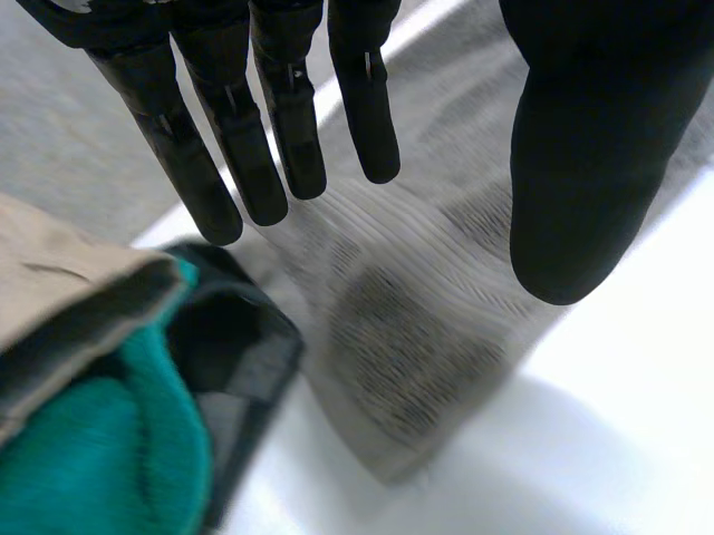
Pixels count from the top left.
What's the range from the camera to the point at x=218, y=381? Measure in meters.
about 0.228 meters

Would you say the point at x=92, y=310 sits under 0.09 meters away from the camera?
no

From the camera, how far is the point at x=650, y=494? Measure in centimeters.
about 13.3 centimeters

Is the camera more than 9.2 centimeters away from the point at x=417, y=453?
yes

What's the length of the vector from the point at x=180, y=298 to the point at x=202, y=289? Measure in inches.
about 0.5 inches

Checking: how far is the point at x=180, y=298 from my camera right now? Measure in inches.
about 9.0 inches

